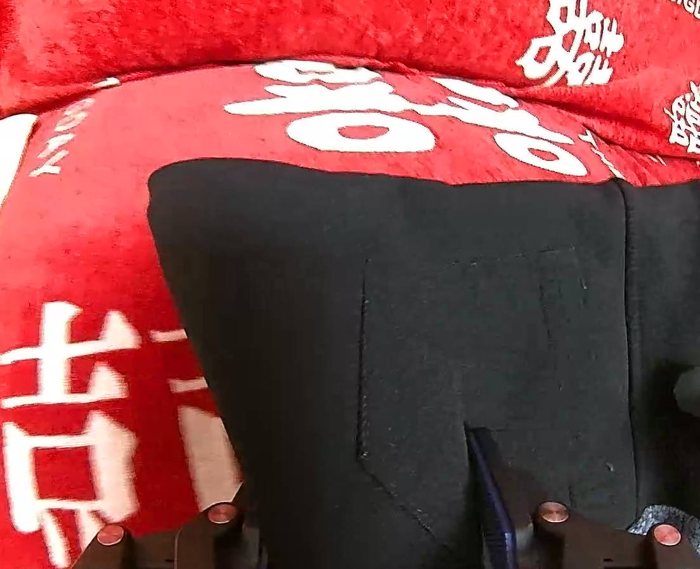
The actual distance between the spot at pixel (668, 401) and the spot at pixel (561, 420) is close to 5.6 cm.
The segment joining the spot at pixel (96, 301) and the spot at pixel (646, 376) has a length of 25.7 cm.
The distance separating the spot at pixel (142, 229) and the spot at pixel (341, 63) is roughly 29.0 cm.
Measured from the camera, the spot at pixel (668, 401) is 11.2 cm away.
